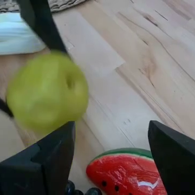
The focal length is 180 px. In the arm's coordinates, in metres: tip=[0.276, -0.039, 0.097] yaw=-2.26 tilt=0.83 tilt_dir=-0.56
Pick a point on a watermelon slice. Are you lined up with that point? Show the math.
Watermelon slice: at (124, 170)
Going straight down, the gripper lands at: (118, 149)
Error right in the image ≈ 0.005 m
Error up in the image ≈ -0.018 m
Image right, in the arm's axes = (cos(yaw), sin(yaw)) = (cos(-2.26), sin(-2.26)) = (-0.636, -0.772)
Image up, in the arm's axes = (-sin(yaw), cos(yaw)) = (0.772, -0.636)
Move = error right × image right + error up × image up = 0.005 × (-0.636, -0.772) + (-0.018) × (0.772, -0.636) = (-0.017, 0.008) m
Target = tip + move = (0.276, -0.039) + (-0.017, 0.008) = (0.259, -0.031) m
Length of the move = √((-0.017)² + 0.008²) = 0.019 m
Lined up (within 0.02 m)? 0.019 < 0.02, so yes
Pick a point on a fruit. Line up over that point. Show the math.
Fruit: at (48, 92)
Going straight down, the gripper lands at: (118, 149)
Error right in the image ≈ -0.051 m
Error up in the image ≈ 0.034 m
Image right, in the arm's axes = (cos(yaw), sin(yaw)) = (cos(-2.26), sin(-2.26)) = (-0.636, -0.772)
Image up, in the arm's axes = (-sin(yaw), cos(yaw)) = (0.772, -0.636)
Move = error right × image right + error up × image up = -0.051 × (-0.636, -0.772) + 0.034 × (0.772, -0.636) = (0.059, 0.018) m
Target = tip + move = (0.276, -0.039) + (0.059, 0.018) = (0.335, -0.021) m
Length of the move = √(0.059² + 0.018²) = 0.062 m
Lined up already (within 0.02 m)? 0.062 ≥ 0.02, so no
